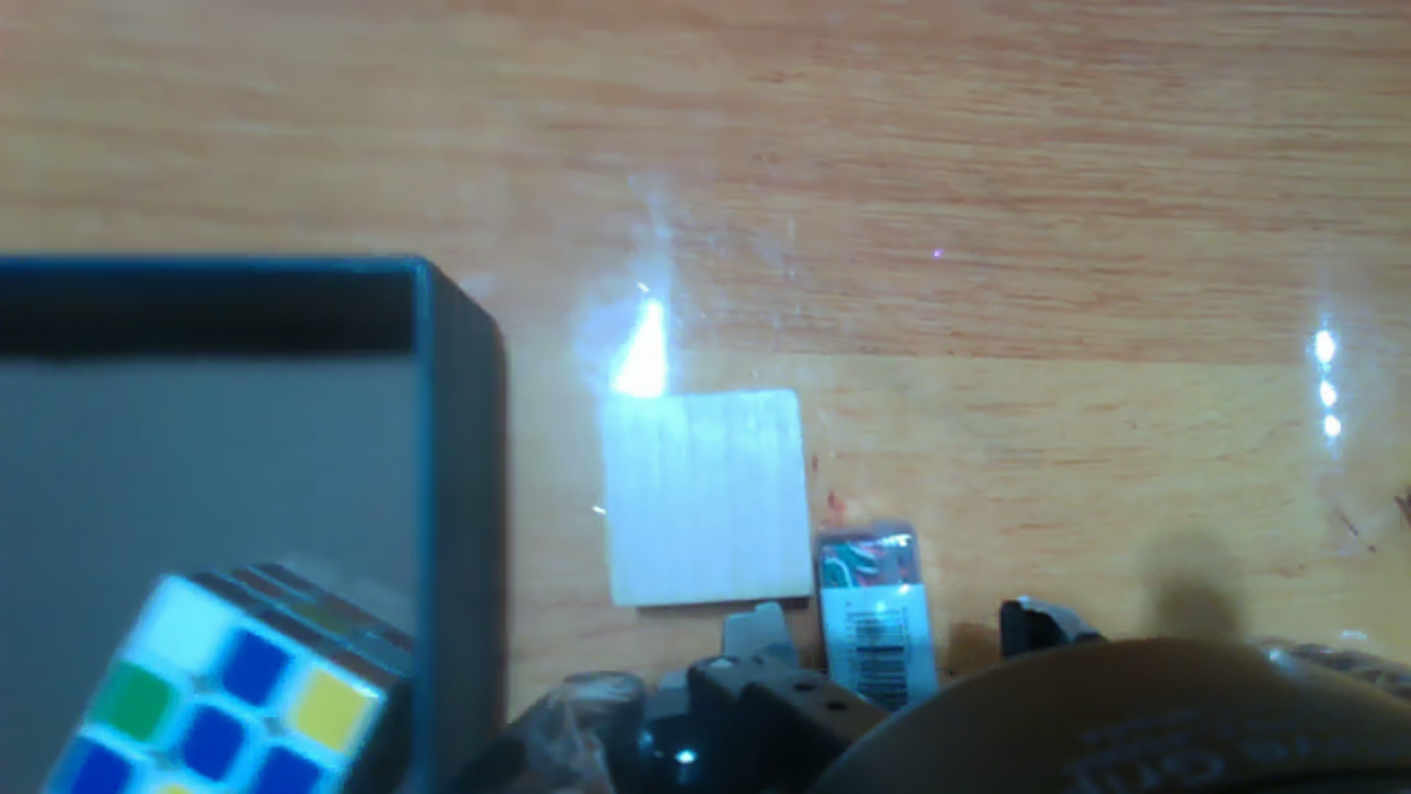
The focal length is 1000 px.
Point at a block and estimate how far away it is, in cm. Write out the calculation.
Position in the image: (702, 451)
Edge pixels: (699, 395), (712, 599)
Size in the image = sqrt((712 - 699)^2 + (599 - 395)^2) = 204 px
Real size ≈ 4.9 cm
Distance = focal length * real size / size in the image = 1000 * 4.9 / 204 = 24.0 cm
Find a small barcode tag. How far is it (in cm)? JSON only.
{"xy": [874, 627], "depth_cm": 23.5}
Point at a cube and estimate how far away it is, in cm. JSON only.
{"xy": [252, 702], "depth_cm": 22.4}
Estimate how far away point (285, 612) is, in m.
0.245
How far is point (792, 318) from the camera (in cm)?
29.3
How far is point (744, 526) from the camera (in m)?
0.238
